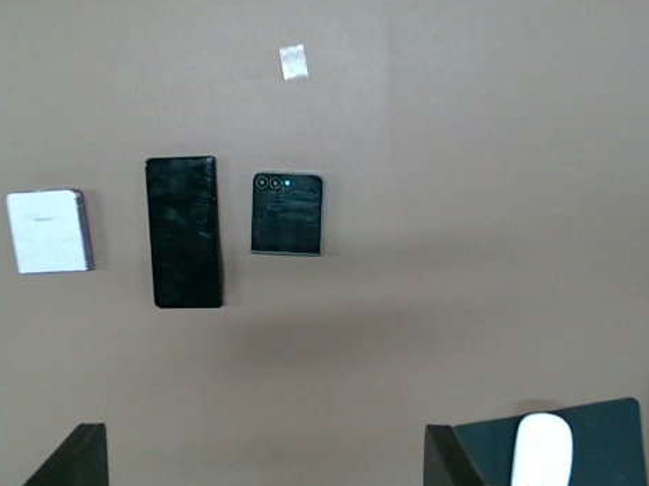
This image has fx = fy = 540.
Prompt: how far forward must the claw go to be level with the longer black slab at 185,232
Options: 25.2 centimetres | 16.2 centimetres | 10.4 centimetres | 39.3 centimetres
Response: 39.3 centimetres

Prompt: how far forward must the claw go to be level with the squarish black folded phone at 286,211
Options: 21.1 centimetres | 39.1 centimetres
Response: 39.1 centimetres

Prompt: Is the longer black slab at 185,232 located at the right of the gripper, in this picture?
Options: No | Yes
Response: No

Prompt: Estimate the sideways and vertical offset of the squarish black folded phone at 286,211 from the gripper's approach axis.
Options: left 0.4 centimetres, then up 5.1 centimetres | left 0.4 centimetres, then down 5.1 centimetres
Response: left 0.4 centimetres, then up 5.1 centimetres

